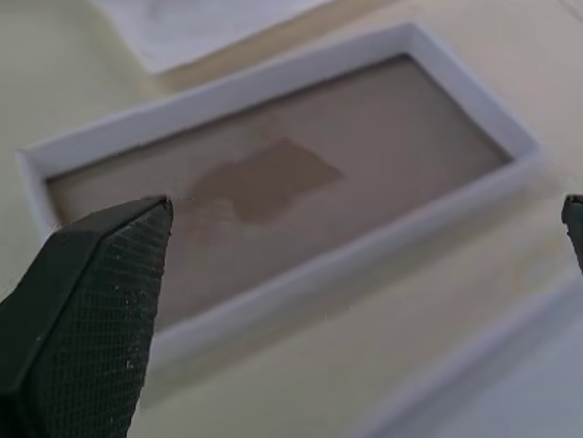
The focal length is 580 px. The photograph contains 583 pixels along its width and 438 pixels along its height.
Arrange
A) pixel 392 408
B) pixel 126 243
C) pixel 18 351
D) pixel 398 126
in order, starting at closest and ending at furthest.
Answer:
pixel 18 351, pixel 126 243, pixel 392 408, pixel 398 126

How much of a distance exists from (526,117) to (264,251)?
0.135 meters

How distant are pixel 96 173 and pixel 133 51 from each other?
0.247 feet

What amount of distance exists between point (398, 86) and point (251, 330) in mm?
135

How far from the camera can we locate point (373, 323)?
0.196 meters

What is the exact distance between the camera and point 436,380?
18.2 cm

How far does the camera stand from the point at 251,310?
7.73 inches

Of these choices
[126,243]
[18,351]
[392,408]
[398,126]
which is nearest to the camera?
[18,351]

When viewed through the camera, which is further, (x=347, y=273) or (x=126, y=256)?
(x=347, y=273)

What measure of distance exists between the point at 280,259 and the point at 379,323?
42 millimetres

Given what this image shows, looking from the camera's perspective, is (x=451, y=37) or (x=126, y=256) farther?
(x=451, y=37)

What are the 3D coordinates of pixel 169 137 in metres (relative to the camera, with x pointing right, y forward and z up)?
(-0.051, 0.243, 0.034)

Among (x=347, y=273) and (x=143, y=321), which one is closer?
(x=143, y=321)

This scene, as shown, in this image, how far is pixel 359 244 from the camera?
209 millimetres

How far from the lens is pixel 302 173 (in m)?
0.233

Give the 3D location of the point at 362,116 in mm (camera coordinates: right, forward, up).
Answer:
(31, 251, 46)

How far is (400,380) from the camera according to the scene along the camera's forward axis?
18.5 centimetres

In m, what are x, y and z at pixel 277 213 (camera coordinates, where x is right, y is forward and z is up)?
(-0.005, 0.221, 0.002)

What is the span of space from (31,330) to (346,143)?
0.191 m

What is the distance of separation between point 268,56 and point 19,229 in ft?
0.441

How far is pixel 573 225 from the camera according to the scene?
9.7 centimetres

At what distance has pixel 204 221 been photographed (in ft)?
0.717

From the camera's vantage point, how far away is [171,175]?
0.232 meters
